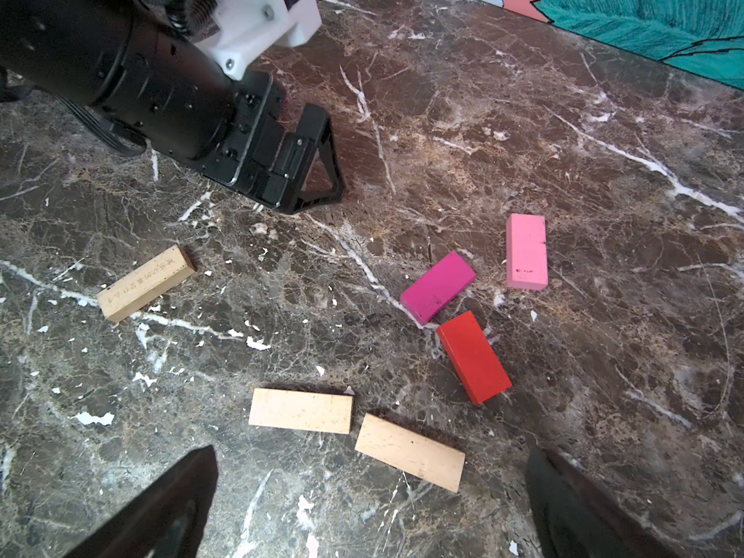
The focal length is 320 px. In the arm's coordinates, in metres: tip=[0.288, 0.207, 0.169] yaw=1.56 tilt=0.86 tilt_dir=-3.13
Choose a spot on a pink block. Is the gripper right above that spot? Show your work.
Pink block: pixel (440, 285)
Where the gripper would land: (375, 440)
Offset right in the image: about 0.054 m
Offset up in the image: about 0.110 m
Image right, in the arm's axes = (cos(yaw), sin(yaw)) = (cos(1.56), sin(1.56)) = (0.011, 1.000)
Image up, in the arm's axes = (-sin(yaw), cos(yaw)) = (-1.000, 0.011)
Move = offset right * image right + offset up * image up = 0.054 * (0.011, 1.000) + 0.110 * (-1.000, 0.011) = (-0.109, 0.055) m
New position = tip + move = (0.288, 0.207) + (-0.109, 0.055) = (0.179, 0.262) m
Distance to move = sqrt((-0.109)^2 + 0.055^2) = 0.122 m
Lined up (within 0.02 m)? 0.122 >= 0.02, so no
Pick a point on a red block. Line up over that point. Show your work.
Red block: pixel (477, 366)
Where the gripper would land: (375, 440)
Offset right in the image: about 0.078 m
Offset up in the image: about 0.049 m
Image right, in the arm's axes = (cos(yaw), sin(yaw)) = (cos(1.56), sin(1.56)) = (0.011, 1.000)
Image up, in the arm's axes = (-sin(yaw), cos(yaw)) = (-1.000, 0.011)
Move = offset right * image right + offset up * image up = 0.078 * (0.011, 1.000) + 0.049 * (-1.000, 0.011) = (-0.048, 0.079) m
New position = tip + move = (0.288, 0.207) + (-0.048, 0.079) = (0.240, 0.286) m
Distance to move = sqrt((-0.048)^2 + 0.079^2) = 0.092 m
Lined up before the move (within 0.02 m)? 0.092 >= 0.02, so no
